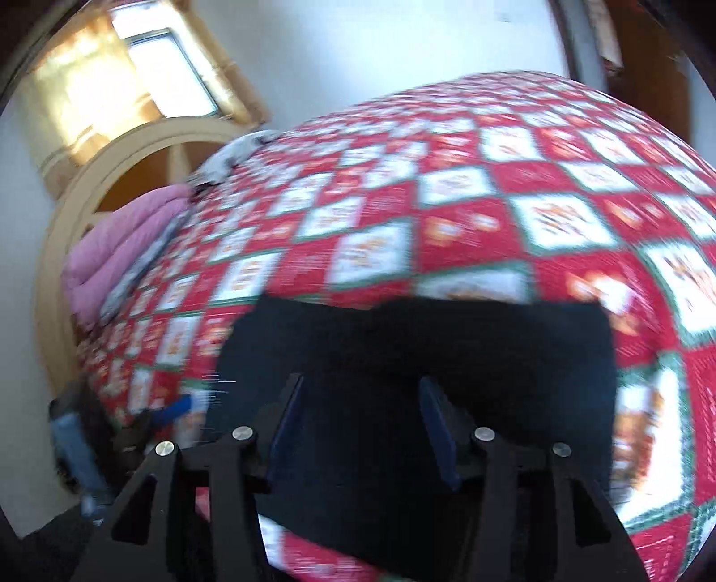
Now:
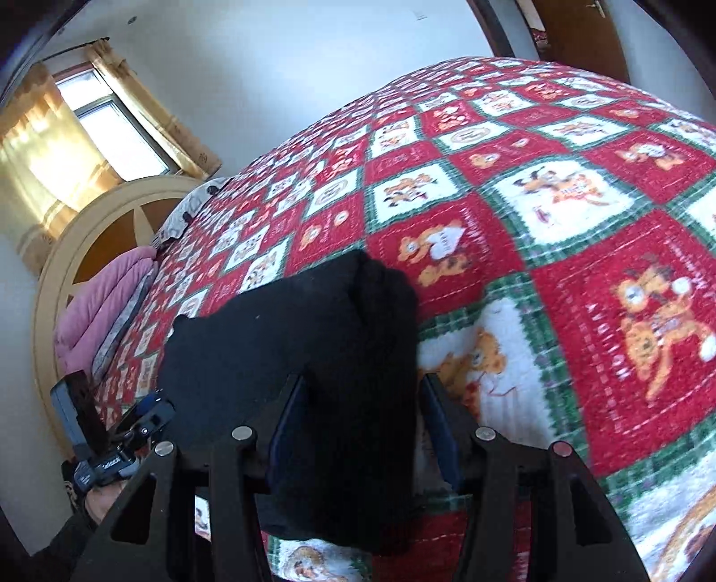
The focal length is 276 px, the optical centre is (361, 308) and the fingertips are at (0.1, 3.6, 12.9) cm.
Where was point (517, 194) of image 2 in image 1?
[669, 272]
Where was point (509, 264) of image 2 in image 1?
[672, 340]
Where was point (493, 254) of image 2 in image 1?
[661, 327]
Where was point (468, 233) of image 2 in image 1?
[637, 296]
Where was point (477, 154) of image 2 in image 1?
[617, 206]
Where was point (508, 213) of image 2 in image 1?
[665, 288]
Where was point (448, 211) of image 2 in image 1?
[613, 262]
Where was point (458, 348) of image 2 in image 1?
[641, 403]
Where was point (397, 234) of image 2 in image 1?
[567, 269]
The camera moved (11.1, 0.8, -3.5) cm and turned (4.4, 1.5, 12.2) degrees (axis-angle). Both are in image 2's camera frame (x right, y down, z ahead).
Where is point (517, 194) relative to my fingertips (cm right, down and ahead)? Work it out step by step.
Same point in image 1: (669, 272)
Lens distortion: too large to triangulate
Depth by eye ≈ 14.2 cm
Right of the camera ≈ 9.8 cm
Down from the camera ≈ -7.1 cm
From the fingertips = (right, down, depth) − fingertips = (9.8, -7.1, 14.2) − (0.1, 3.6, 12.9) = (9.7, -10.7, 1.3) cm
Between the fingers? no
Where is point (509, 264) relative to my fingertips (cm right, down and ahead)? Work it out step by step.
Same point in image 1: (672, 340)
Lens distortion: too large to triangulate
Depth by eye ≈ 11.8 cm
Right of the camera ≈ 7.2 cm
Down from the camera ≈ -2.1 cm
From the fingertips = (right, down, depth) − fingertips = (7.2, -2.1, 11.8) − (0.1, 3.6, 12.9) = (7.1, -5.7, -1.1) cm
Between the fingers? no
